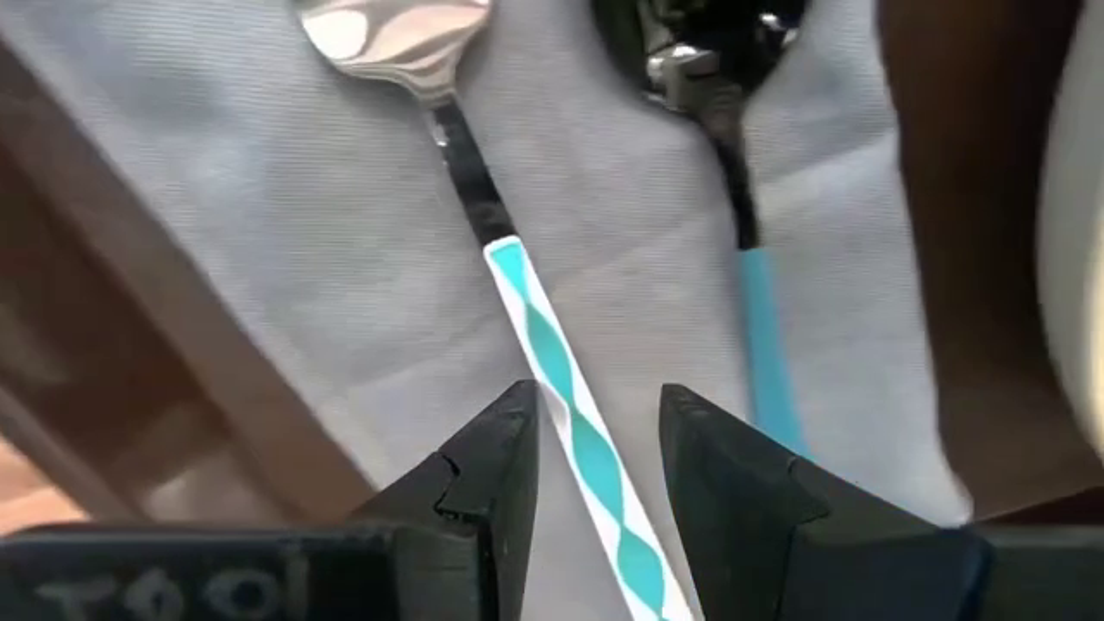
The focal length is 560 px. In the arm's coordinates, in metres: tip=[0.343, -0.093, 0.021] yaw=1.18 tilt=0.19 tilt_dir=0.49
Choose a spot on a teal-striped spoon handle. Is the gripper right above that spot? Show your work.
Teal-striped spoon handle: at (578, 430)
Spot straight below the gripper: (600, 392)
Gap right in the image ≈ -0.005 m
Gap up in the image ≈ -0.009 m
Image right, in the arm's axes = (cos(yaw), sin(yaw)) = (cos(1.18), sin(1.18)) = (0.381, 0.925)
Image up, in the arm's axes = (-sin(yaw), cos(yaw)) = (-0.925, 0.381)
Move = gap right * image right + gap up * image up = -0.005 * (0.381, 0.925) + (-0.009) * (-0.925, 0.381) = (0.006, -0.008) m
Target = tip + move = (0.343, -0.093) + (0.006, -0.008) = (0.349, -0.101) m
Length of the move = sqrt(0.006^2 + (-0.008)^2) = 0.010 m
Lined up (within 0.02 m)? 0.010 < 0.02, so yes
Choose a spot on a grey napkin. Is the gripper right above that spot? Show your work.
Grey napkin: at (259, 206)
Spot straight below the gripper: (600, 392)
Gap right in the image ≈ -0.060 m
Gap up in the image ≈ 0.040 m
Image right, in the arm's axes = (cos(yaw), sin(yaw)) = (cos(1.18), sin(1.18)) = (0.381, 0.925)
Image up, in the arm's axes = (-sin(yaw), cos(yaw)) = (-0.925, 0.381)
Move = gap right * image right + gap up * image up = -0.060 * (0.381, 0.925) + 0.040 * (-0.925, 0.381) = (-0.060, -0.040) m
Target = tip + move = (0.343, -0.093) + (-0.060, -0.040) = (0.283, -0.133) m
Length of the move = sqrt((-0.060)^2 + (-0.040)^2) = 0.072 m
Lined up (within 0.02 m)? 0.072 >= 0.02, so no
